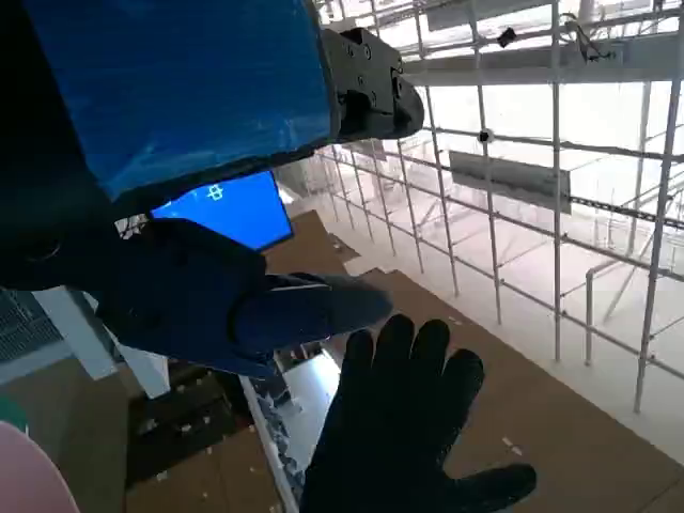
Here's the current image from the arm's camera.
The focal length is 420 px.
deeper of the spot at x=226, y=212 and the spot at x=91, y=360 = The spot at x=226, y=212.
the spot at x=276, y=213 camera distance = 48.6 inches.
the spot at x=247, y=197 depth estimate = 45.9 inches.
